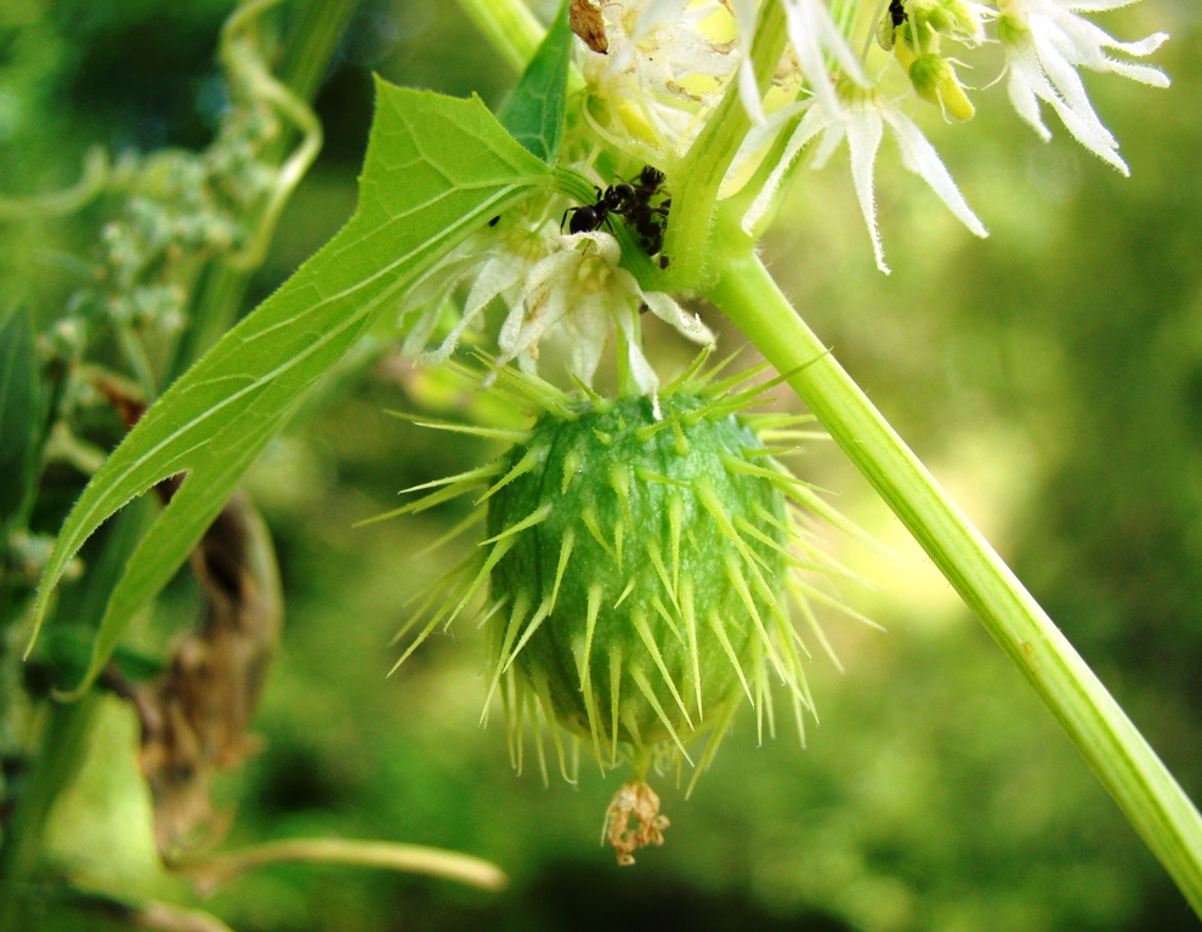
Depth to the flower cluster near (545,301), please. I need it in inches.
Roughly 4.1 in from the viewpoint.

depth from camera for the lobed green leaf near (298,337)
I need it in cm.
Its depth is about 9.2 cm.

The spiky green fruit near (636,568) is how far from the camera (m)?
It's roughly 0.108 m from the lens.

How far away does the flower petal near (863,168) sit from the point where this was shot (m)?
Around 0.097 m.

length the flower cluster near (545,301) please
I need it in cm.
2.0 cm or so.

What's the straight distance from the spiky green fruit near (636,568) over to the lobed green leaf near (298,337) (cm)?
3.0 cm or so.

